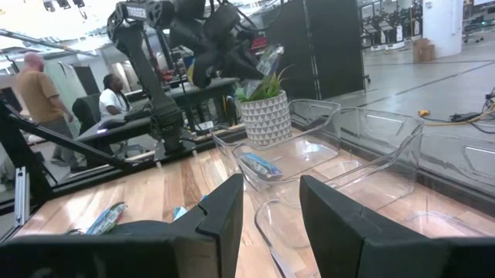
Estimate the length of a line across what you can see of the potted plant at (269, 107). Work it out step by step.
Physical size ≈ 12.9 cm
Edge pixels: (241, 114), (288, 104)
Size in pixels = √((288 - 241)² + (114 - 104)²) = 48 px
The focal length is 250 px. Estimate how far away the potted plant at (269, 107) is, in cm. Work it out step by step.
Depth = focal length · physical size / size in pixels = 250 · 12.9 / 48 = 67.2 cm
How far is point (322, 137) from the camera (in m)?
0.632
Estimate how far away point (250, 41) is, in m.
0.527
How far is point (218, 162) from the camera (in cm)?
66.1
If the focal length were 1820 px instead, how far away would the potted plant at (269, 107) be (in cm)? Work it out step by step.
Depth = focal length · physical size / size in pixels = 1820 · 12.9 / 48 = 489.1 cm
